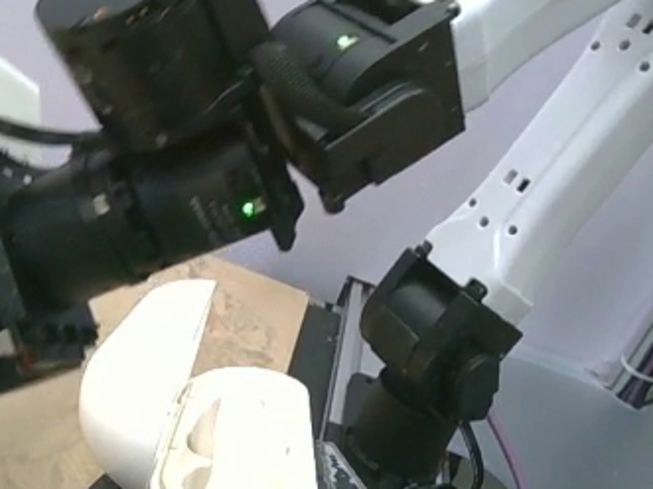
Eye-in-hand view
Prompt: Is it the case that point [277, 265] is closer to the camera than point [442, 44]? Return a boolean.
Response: False

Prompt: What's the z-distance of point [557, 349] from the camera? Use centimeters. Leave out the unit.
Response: 79.3

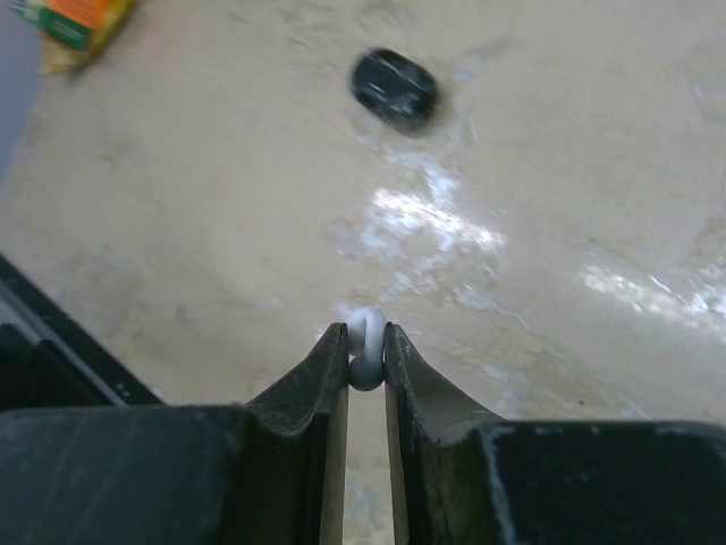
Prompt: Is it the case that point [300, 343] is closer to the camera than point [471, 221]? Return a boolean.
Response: False

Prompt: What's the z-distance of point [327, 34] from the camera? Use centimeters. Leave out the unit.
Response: 34.2

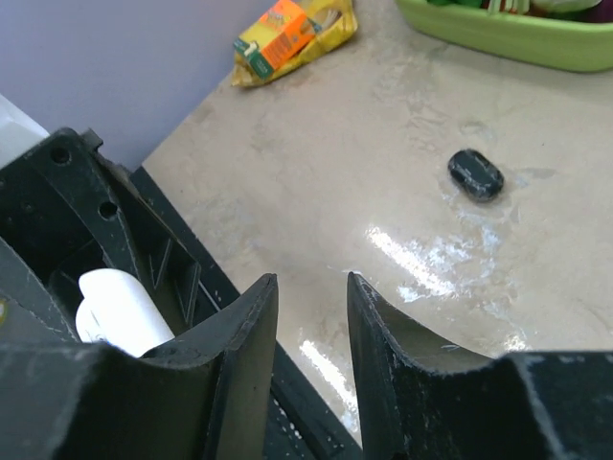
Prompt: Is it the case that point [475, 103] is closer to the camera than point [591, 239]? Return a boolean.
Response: False

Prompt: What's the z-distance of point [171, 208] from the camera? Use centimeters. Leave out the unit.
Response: 61.6

